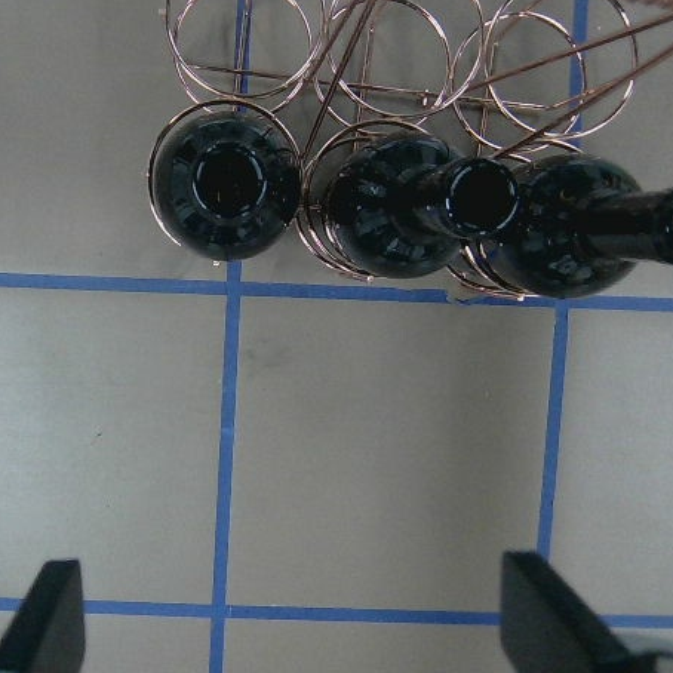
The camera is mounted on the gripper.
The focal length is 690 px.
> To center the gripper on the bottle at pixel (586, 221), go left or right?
right
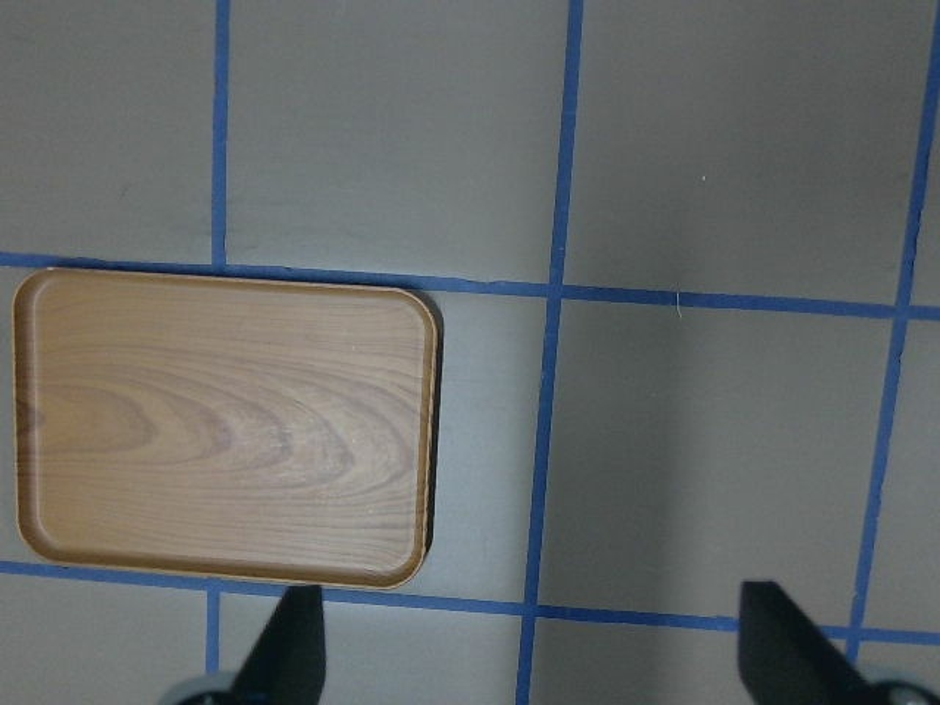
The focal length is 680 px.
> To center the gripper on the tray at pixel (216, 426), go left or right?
left
